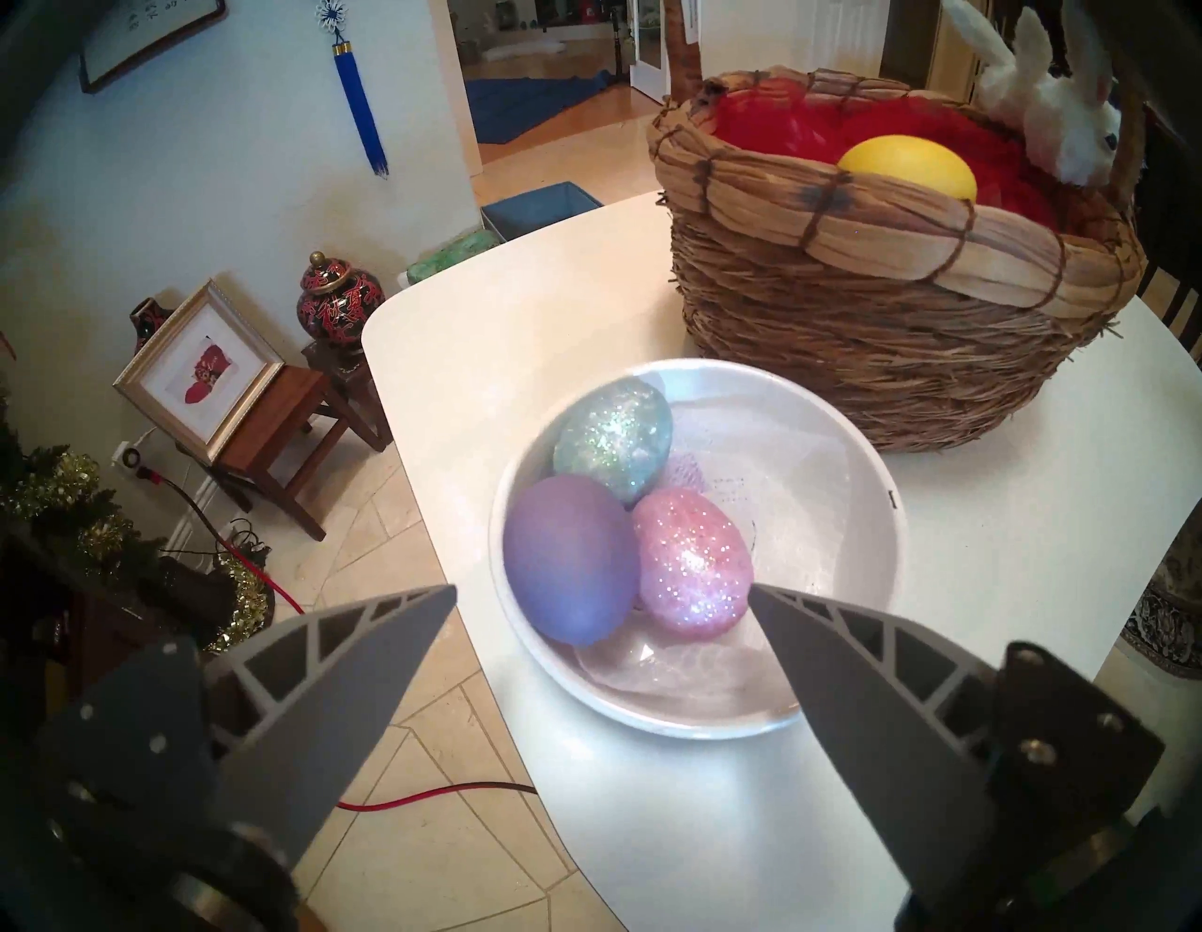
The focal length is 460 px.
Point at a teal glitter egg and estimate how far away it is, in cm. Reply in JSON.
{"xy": [613, 438], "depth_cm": 15.9}
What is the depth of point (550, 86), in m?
3.418
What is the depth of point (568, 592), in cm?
11.9
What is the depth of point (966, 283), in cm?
12.1
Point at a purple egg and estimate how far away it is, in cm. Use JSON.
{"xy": [570, 565], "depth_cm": 12.0}
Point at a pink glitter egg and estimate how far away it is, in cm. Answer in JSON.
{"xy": [694, 562], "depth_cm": 13.7}
